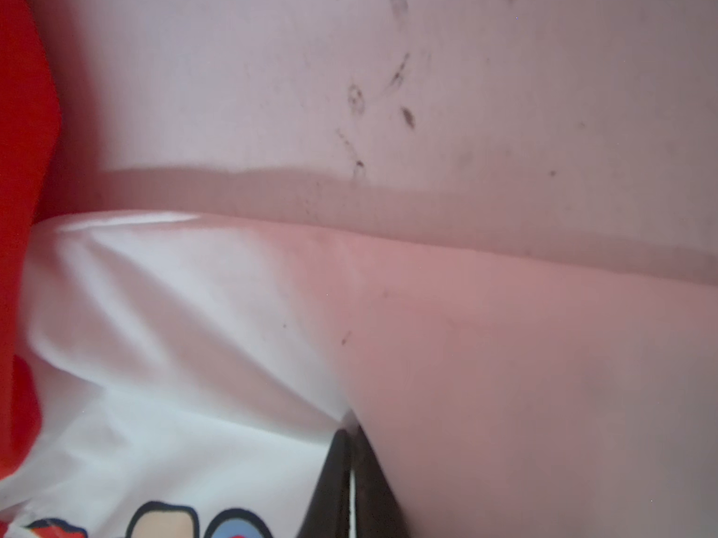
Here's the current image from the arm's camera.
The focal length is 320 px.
Comparing how far the spot at (244, 476) and the spot at (555, 26) are from the camera, the farther is the spot at (244, 476).
The spot at (113, 291) appears at a camera distance of 0.094 m.
Relative to the camera, the spot at (363, 149) sits at a depth of 0.082 m.
